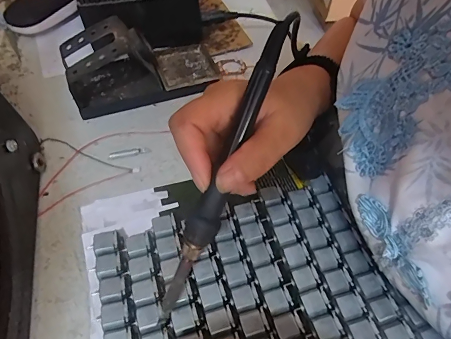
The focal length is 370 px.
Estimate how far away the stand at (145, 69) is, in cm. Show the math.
Edges: (66, 80), (204, 46)
Actual size ≈ 15.8 cm
Size in the image = √((204 − 66)² + (80 − 46)²) = 142 px
Distance from the camera = focal length × actual size / size in the image = 370 × 15.8 / 142 = 41.2 cm
